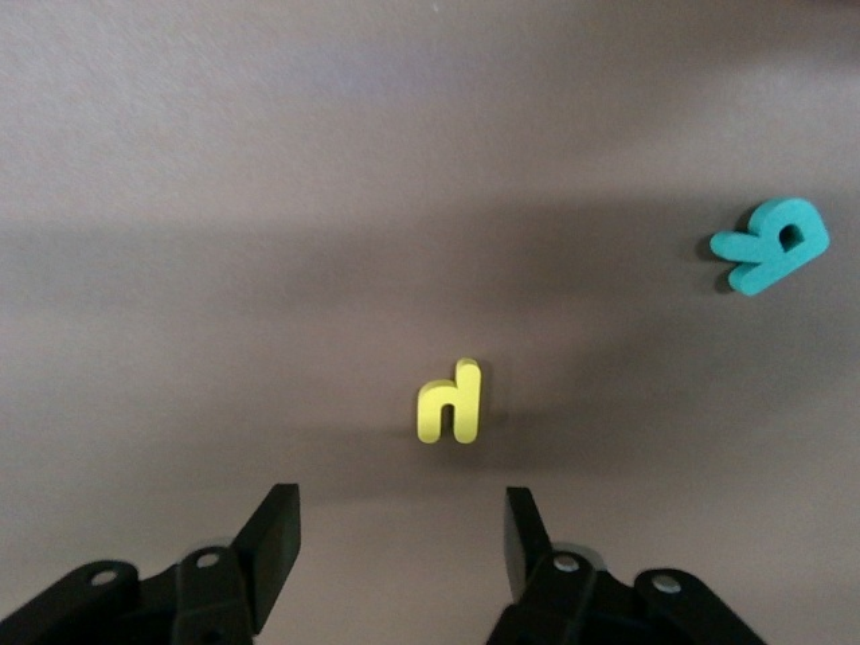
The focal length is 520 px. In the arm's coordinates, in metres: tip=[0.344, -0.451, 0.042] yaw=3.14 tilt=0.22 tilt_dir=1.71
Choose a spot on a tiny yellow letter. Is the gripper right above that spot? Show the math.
Tiny yellow letter: at (452, 402)
Going straight down, the gripper lands at: (404, 442)
Gap right in the image ≈ 0.020 m
Gap up in the image ≈ 0.021 m
Image right, in the arm's axes = (cos(yaw), sin(yaw)) = (cos(3.14), sin(3.14)) = (-1.000, 0.002)
Image up, in the arm's axes = (-sin(yaw), cos(yaw)) = (-0.002, -1.000)
Move = gap right × image right + gap up × image up = 0.020 × (-1.000, 0.002) + 0.021 × (-0.002, -1.000) = (-0.020, -0.021) m
New position = tip + move = (0.344, -0.451) + (-0.020, -0.021) = (0.324, -0.472) m
Distance to move = √((-0.020)² + (-0.021)²) = 0.029 m
Lined up (within 0.02 m)? 0.029 ≥ 0.02, so no
